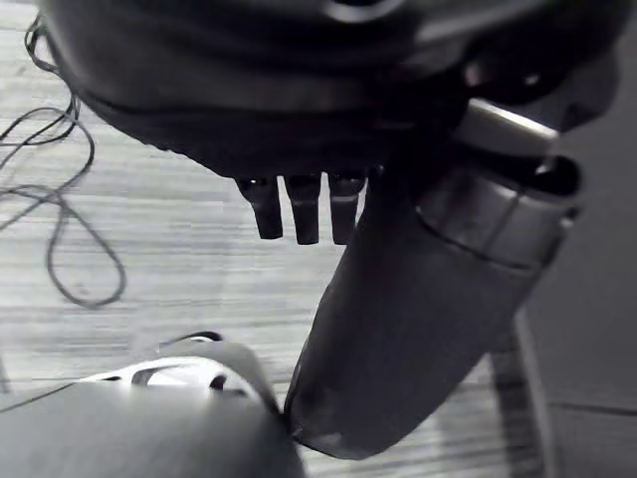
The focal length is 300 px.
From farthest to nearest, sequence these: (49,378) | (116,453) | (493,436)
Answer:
(493,436), (49,378), (116,453)

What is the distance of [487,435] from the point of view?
0.62 m

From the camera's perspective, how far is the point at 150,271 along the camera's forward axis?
56.8cm

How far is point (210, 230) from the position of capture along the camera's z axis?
613 millimetres

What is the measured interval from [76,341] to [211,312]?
223 millimetres

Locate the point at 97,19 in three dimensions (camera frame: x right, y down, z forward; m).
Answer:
(-0.031, -0.031, 0.039)

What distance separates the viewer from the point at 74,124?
613mm

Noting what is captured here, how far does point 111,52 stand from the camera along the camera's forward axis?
0.04m

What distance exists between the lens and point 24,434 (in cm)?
11.7

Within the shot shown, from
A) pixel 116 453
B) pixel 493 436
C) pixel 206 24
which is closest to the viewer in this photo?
pixel 206 24

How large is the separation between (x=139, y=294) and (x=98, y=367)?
134mm

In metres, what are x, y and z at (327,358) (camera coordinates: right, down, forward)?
(-0.001, 0.025, 0.072)

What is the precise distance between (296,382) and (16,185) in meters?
0.78

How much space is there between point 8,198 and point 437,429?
939 mm

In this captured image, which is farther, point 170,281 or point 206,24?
point 170,281

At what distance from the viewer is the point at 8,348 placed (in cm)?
49.6

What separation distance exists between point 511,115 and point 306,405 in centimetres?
7.9

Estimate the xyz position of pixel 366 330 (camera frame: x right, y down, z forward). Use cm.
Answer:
(0.7, 1.6, 6.1)

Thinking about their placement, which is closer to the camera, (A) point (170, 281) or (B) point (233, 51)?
(B) point (233, 51)

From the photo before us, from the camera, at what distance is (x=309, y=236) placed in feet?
0.62

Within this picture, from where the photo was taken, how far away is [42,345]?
507 mm

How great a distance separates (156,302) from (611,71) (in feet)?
2.10

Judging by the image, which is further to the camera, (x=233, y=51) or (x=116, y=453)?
(x=116, y=453)
